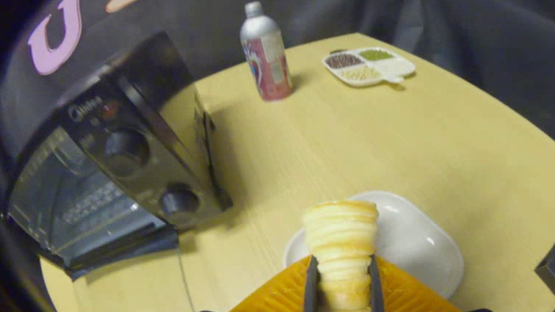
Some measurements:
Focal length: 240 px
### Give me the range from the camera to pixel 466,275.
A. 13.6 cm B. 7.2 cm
A

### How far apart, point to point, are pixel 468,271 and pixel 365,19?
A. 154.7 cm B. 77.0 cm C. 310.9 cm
B

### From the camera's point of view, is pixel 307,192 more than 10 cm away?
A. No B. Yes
B

